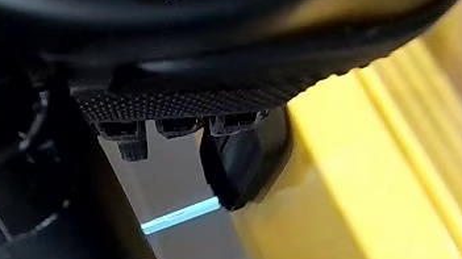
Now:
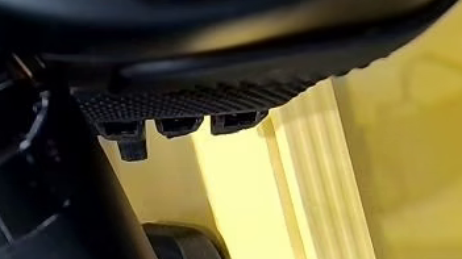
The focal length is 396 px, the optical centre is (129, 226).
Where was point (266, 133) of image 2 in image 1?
[447, 185]
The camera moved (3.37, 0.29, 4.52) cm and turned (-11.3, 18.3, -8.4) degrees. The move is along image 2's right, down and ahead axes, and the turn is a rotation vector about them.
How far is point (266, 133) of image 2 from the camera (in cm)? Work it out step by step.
In image 1: (447, 185)
Lens distortion: small
Without the rotation = (447, 185) rotated by (11.3, -18.3, 8.4) degrees = (289, 150)
Shift in x = 289 - 266 = 23 px
Pixels from centre = 289 - 129 = 160 px
Depth = (focal length × move right - pixels from centre × move ahead) / shift = (396 × 3.37 - 160 × 4.52) / 23 = (1334.52 - 723.2) / 23 = 611.32 / 23 = 26.6 cm
